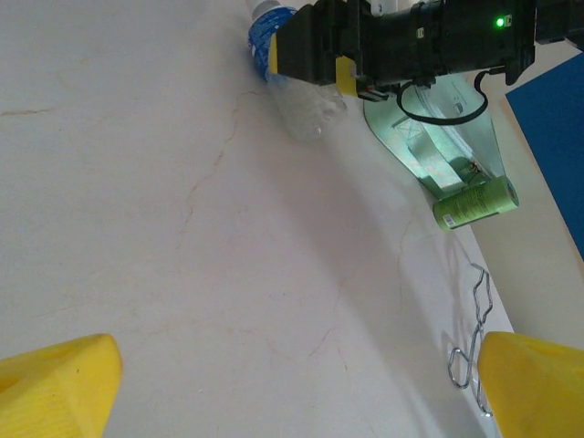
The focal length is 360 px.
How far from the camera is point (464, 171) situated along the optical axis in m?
0.52

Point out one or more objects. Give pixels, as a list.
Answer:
- wire clip (472, 349)

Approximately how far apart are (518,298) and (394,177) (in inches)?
14.89

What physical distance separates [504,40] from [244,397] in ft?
0.96

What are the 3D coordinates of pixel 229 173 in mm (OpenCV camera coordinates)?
(-53, -38, 303)

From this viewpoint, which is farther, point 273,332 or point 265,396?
point 273,332

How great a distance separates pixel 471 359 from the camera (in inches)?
18.41

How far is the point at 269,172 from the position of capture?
0.34 m

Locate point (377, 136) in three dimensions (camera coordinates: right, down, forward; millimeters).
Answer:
(122, -118, 516)

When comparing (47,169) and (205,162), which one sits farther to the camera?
(205,162)

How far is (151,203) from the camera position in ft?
0.80

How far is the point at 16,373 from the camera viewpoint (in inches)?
2.83

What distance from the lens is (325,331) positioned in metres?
0.31

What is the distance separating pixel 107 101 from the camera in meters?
0.25

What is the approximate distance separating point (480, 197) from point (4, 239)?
20.70 inches

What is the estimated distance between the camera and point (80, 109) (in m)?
0.23

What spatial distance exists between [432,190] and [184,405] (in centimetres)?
48.1

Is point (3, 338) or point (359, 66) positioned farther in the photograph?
point (359, 66)
